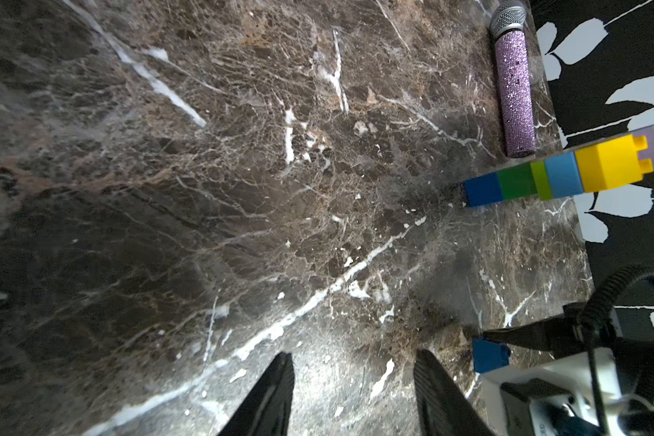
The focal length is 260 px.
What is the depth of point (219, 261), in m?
0.147
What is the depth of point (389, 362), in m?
0.207
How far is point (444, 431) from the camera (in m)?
0.068
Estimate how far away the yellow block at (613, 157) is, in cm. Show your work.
Real span ≈ 3.2 cm
Opposite edges: (608, 140), (621, 185)
Span in the image = sqrt((621 - 608)^2 + (185 - 140)^2) = 47 px
Depth = focal length * real span / span in the image = 260 * 3.2 / 47 = 17.7 cm
